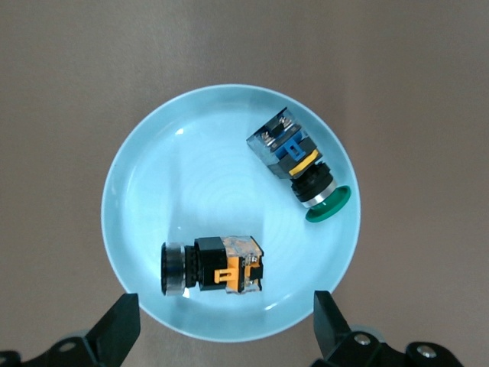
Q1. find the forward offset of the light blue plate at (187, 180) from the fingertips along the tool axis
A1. 6 cm

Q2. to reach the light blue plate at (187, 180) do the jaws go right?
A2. no

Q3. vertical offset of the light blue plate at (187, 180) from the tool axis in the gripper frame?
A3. up by 6 cm

